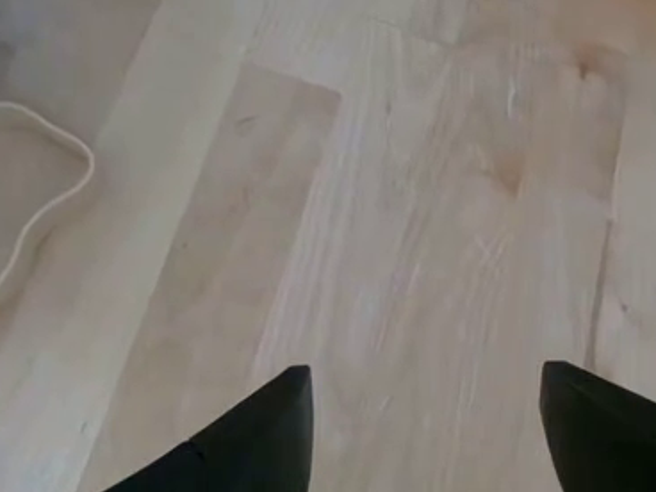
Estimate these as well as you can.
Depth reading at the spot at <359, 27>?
From the lens, the spot at <359, 27> is about 292mm away.
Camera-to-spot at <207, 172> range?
The depth of the spot at <207, 172> is 261mm.
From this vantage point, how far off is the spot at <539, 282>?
The camera depth at the spot at <539, 282> is 259mm.
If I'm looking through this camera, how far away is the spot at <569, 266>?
Measured from the camera, the spot at <569, 266> is 263mm away.
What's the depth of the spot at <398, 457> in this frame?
Along the camera's viewing axis, the spot at <398, 457> is 230mm out.
